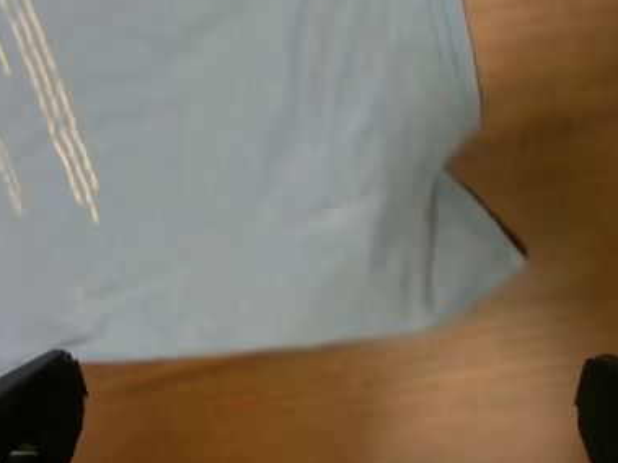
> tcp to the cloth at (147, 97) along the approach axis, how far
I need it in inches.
9.4
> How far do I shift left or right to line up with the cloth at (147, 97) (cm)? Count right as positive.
-11.1
